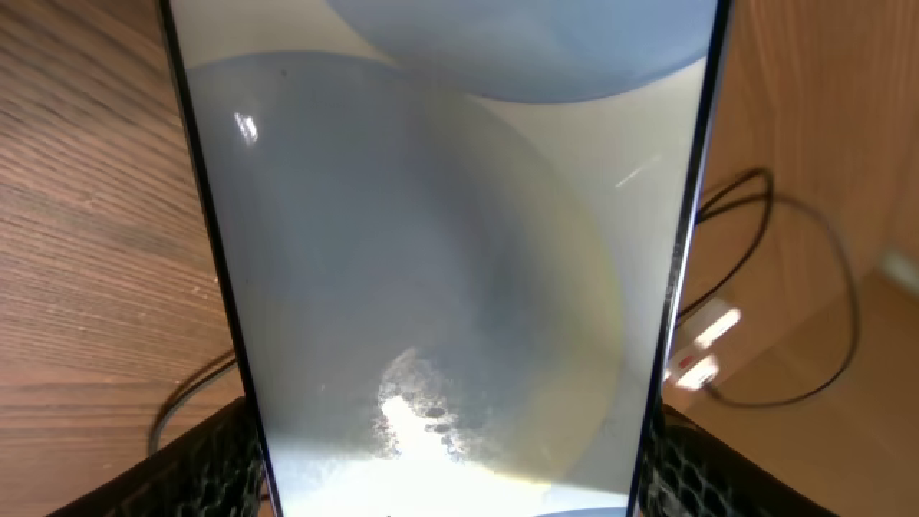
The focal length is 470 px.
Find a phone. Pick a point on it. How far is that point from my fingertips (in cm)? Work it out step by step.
Where the fingertips would meet: pixel (456, 424), depth ≈ 9.5 cm
Phone: pixel (448, 144), depth ≈ 6.7 cm
Ahead = object depth − fingertip depth = 6.7 − 9.5 = -2.8 cm
Right of the fingertips ≈ -0.1 cm
Down from the fingertips ≈ -5.0 cm
Distance = √(ahead² + right² + down²) = √((-2.8)² + (-0.1)² + (-5.0)²) = 5.7 cm
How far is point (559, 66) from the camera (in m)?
0.063
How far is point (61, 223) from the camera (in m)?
0.182
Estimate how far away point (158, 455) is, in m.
0.068
